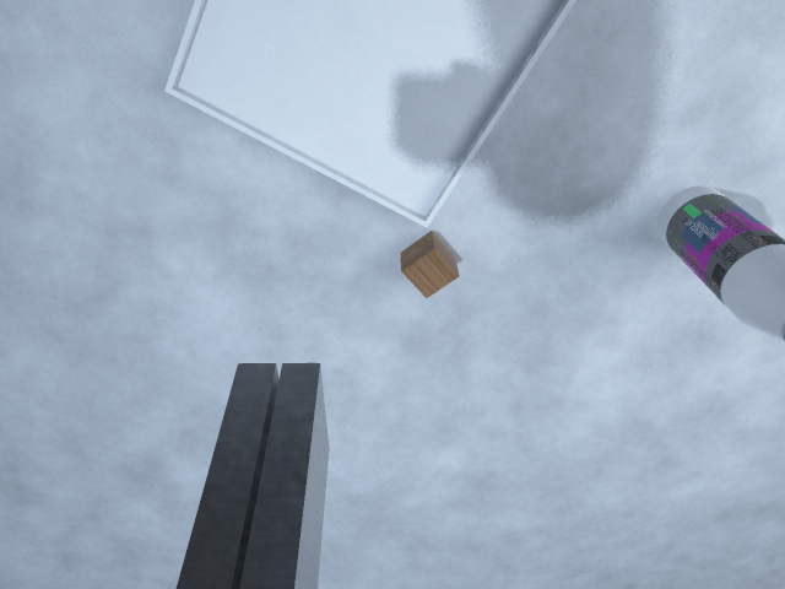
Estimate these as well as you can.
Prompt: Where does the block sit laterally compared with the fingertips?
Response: right 0.044 meters

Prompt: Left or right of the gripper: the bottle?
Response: right

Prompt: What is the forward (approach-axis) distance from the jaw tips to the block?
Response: 0.241 meters

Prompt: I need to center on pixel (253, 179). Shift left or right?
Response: left

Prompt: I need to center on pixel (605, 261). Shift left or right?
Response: right

